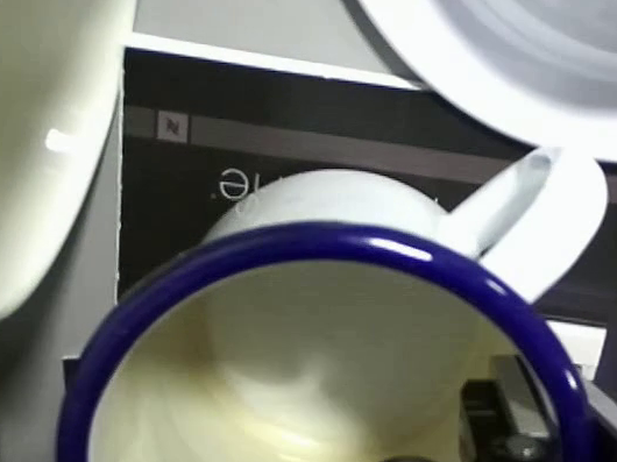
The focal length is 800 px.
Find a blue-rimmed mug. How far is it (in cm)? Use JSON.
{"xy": [277, 364], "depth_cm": 19.9}
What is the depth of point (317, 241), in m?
0.14
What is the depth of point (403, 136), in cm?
19.5
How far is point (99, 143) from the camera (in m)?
0.19
